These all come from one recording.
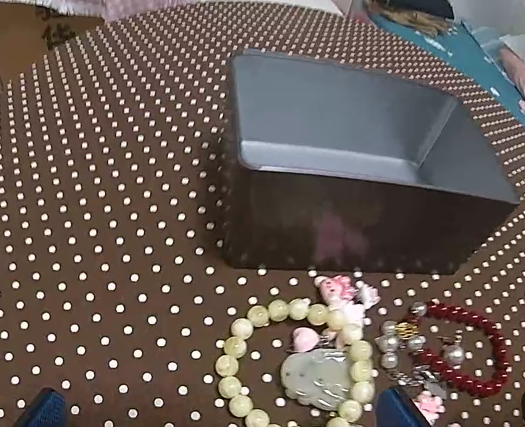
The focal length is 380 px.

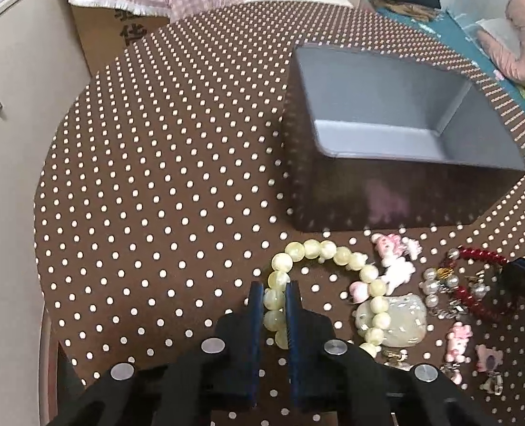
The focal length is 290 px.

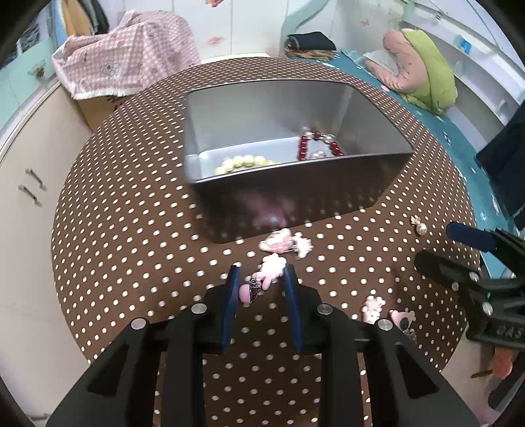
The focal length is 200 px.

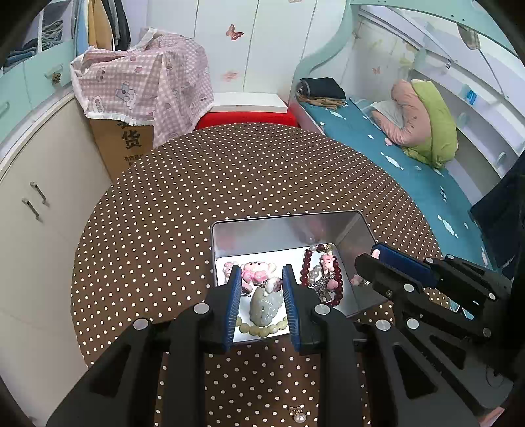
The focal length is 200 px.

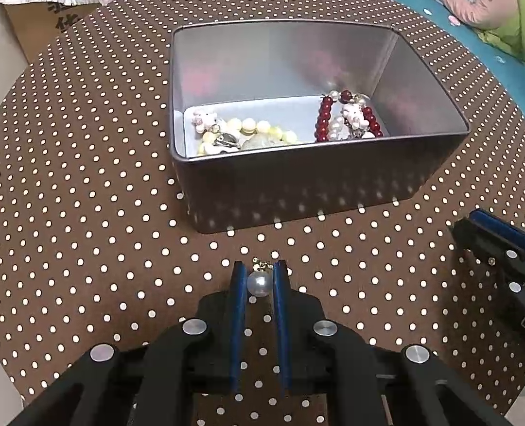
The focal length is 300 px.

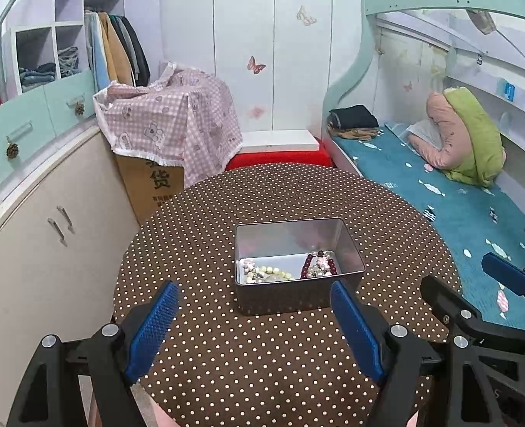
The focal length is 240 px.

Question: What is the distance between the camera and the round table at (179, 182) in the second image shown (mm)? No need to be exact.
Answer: 187

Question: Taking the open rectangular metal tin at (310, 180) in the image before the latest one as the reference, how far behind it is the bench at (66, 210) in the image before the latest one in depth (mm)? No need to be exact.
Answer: 30

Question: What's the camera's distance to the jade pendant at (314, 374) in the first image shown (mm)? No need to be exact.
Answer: 154

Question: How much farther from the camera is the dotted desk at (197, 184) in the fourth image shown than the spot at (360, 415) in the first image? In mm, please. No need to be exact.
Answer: 135

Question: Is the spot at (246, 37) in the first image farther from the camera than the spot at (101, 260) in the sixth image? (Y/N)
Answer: N

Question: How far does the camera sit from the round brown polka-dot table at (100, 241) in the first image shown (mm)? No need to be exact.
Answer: 187

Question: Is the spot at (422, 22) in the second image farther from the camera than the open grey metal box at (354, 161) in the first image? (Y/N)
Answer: Y

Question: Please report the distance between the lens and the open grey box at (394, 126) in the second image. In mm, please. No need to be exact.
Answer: 223

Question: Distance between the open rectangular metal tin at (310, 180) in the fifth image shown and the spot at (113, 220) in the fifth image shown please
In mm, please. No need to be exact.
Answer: 114

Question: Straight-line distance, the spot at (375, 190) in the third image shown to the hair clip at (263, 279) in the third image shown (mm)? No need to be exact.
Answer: 104

